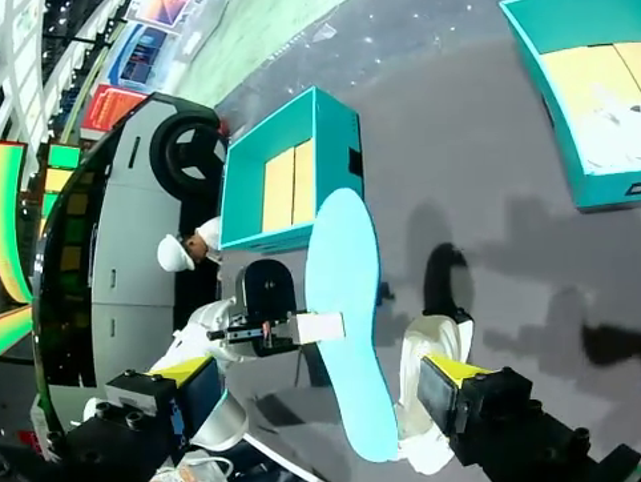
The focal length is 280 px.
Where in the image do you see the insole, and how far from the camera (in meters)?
[353,325], 0.221 meters

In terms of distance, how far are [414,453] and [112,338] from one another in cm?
248.4

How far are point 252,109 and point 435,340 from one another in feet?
9.688

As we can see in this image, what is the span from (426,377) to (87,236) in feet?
9.224

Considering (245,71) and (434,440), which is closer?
(434,440)

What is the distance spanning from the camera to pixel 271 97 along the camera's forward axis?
246.3 centimetres

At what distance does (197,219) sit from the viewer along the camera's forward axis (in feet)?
8.541

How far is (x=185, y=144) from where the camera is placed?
2.585 metres

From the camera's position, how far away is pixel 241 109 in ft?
9.503

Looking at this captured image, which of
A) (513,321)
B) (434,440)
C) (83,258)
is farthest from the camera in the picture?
(83,258)

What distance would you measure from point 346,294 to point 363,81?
0.590m

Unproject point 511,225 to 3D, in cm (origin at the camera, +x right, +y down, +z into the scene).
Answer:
(29.0, -2.8, 35.9)

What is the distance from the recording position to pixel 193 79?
4.654 m

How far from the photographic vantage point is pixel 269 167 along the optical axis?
0.841 m

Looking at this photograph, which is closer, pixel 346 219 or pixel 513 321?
pixel 346 219

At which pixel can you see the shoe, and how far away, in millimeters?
[414,422], 315 millimeters

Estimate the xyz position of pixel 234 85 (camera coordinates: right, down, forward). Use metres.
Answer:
(-1.102, -2.033, 3.165)

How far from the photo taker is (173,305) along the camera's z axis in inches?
90.72

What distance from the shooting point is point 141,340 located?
2019 millimetres
